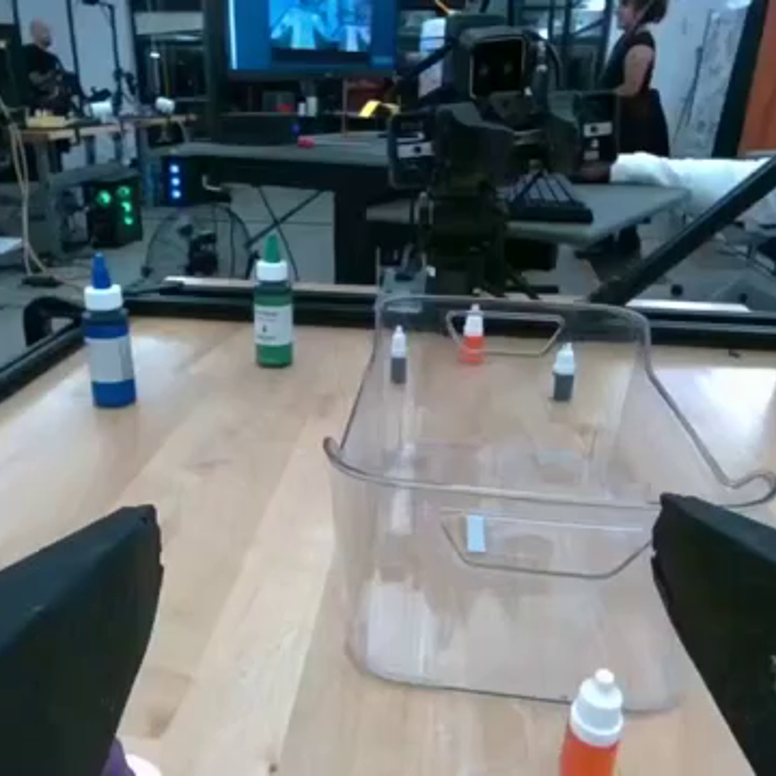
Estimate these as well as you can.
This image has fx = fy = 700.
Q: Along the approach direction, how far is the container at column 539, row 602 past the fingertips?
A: 5.3 in.
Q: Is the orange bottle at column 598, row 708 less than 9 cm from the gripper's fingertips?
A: No.
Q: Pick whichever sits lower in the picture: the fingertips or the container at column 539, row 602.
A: The container at column 539, row 602.
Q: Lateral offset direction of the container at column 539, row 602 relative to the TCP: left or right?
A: Right.
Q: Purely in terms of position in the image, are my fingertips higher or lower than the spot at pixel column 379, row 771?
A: Higher.
